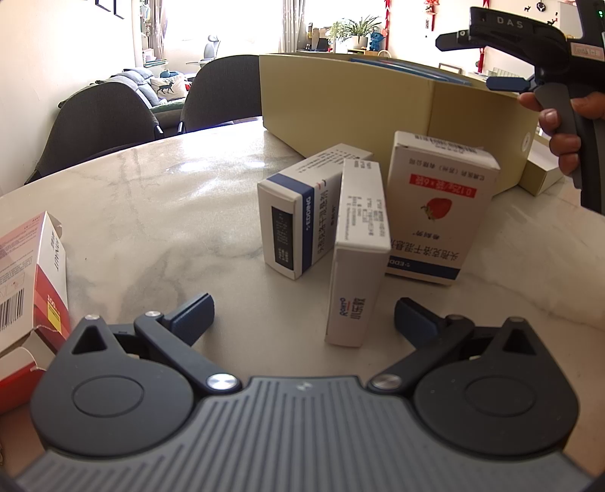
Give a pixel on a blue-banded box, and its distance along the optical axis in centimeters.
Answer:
[302, 215], 14.5 centimeters

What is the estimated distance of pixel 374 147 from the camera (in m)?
0.19

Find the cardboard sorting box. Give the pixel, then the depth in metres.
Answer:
[340,101], 0.208 metres

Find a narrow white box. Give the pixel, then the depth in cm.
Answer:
(357,257), 9.5 cm

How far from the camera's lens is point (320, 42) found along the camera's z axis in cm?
392.1

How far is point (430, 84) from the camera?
0.13 meters

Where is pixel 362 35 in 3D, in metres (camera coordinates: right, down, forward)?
(0.697, -2.382, 2.735)

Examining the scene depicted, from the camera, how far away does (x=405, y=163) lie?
0.13m

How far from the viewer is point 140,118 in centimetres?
79.3

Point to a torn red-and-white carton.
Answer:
[34,280]

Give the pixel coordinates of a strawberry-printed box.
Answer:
(438, 211)

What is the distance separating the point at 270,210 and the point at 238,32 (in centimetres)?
484.6

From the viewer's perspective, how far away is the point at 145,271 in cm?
17.0

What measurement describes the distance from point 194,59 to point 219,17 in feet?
2.66

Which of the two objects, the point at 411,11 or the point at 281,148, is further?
the point at 411,11

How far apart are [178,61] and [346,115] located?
15.358 feet

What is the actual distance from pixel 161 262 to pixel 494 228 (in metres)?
0.28

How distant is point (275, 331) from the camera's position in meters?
0.14

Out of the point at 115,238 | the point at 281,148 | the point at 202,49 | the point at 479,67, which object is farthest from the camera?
the point at 202,49

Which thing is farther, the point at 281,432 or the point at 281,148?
the point at 281,148

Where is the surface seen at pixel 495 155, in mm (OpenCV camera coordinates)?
(169, -68, 200)

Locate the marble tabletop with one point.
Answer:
(151, 211)

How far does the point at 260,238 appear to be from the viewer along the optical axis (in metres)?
0.20
